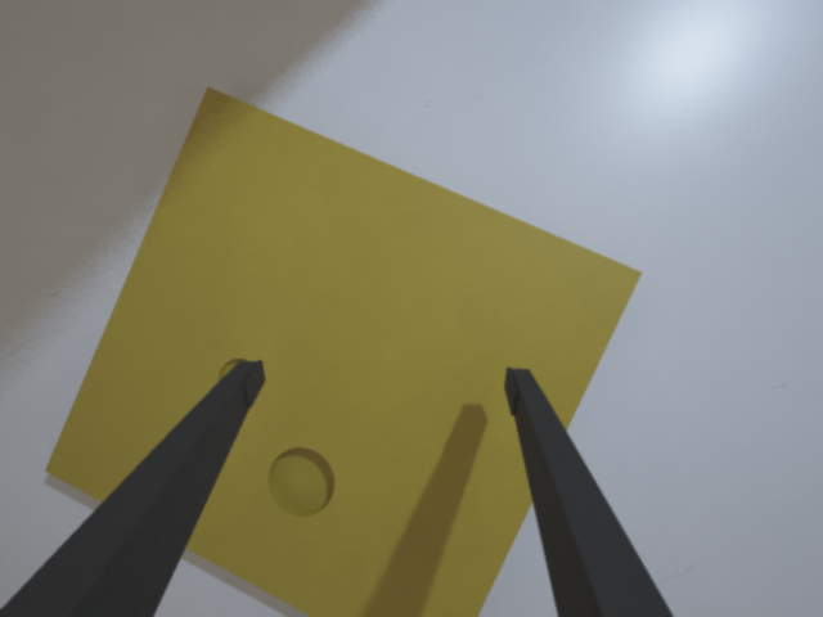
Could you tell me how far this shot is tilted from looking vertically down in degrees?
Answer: 6°
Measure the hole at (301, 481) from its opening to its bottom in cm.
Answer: 0.7 cm
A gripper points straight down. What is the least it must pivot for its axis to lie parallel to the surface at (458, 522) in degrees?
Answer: 90°
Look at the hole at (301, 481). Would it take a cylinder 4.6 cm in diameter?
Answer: No
